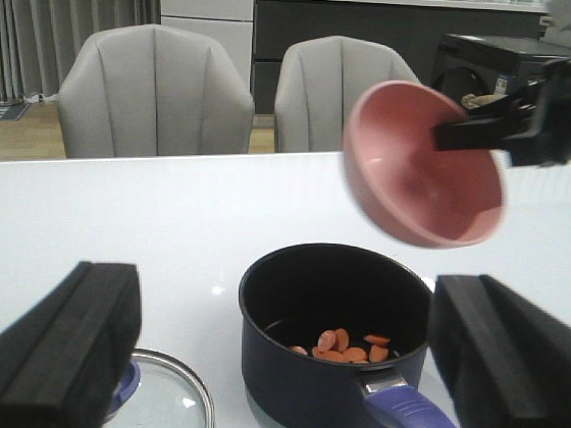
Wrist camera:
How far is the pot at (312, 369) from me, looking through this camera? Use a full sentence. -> The z-distance from the camera to the pot at (312, 369) is 36.6 centimetres.
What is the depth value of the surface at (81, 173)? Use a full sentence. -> Relative to the camera, the surface at (81, 173) sits at a depth of 83.0 centimetres.
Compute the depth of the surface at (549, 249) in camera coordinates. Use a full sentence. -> The surface at (549, 249) lies at roughly 70.9 centimetres from the camera.
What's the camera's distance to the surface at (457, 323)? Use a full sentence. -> The camera is separated from the surface at (457, 323) by 9.4 centimetres.
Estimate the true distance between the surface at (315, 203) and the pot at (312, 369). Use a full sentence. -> The 3D distance between the surface at (315, 203) and the pot at (312, 369) comes to 44.5 centimetres.
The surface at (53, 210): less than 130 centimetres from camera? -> Yes
